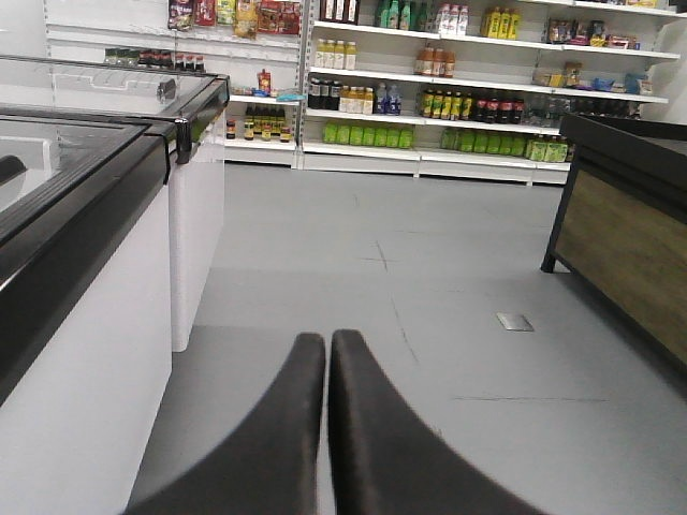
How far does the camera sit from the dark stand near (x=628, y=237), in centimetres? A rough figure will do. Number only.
198

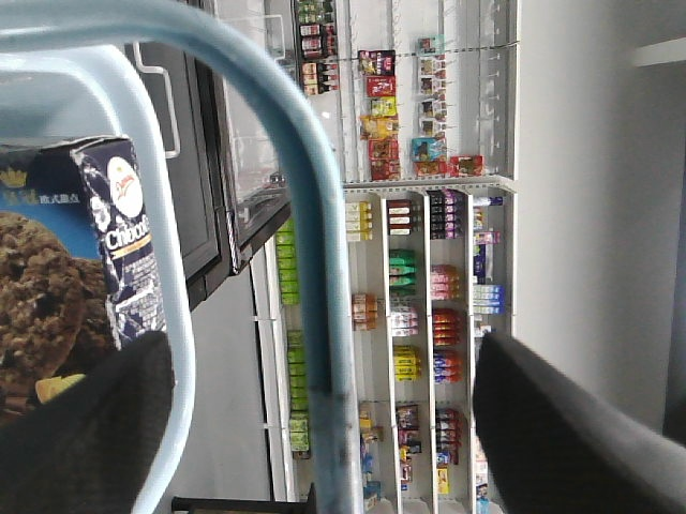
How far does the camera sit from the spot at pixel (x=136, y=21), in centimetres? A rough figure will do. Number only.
12

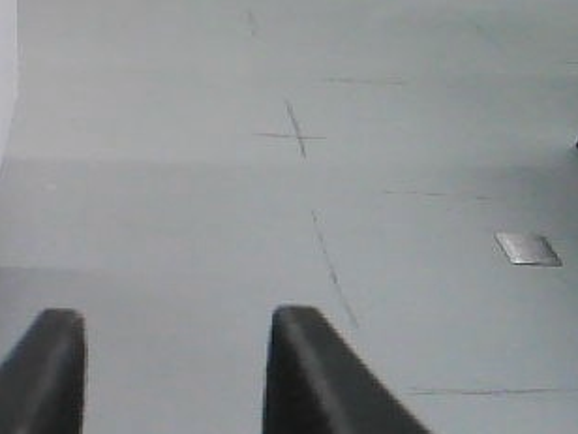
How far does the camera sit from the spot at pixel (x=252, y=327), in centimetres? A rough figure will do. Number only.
179

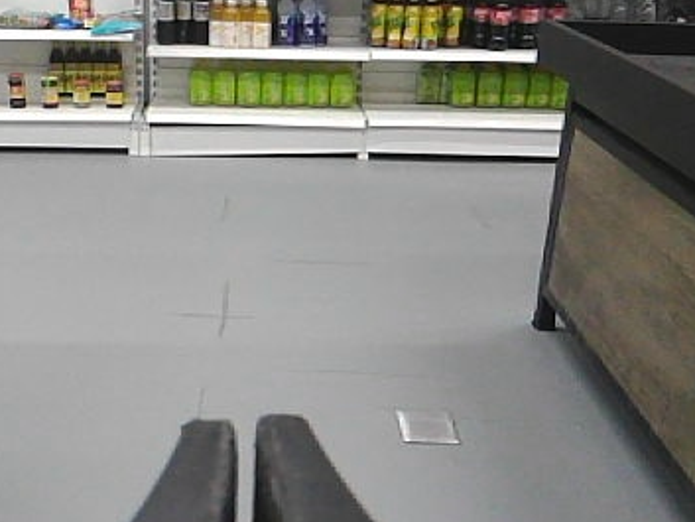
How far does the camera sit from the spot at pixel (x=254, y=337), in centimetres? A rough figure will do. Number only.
235

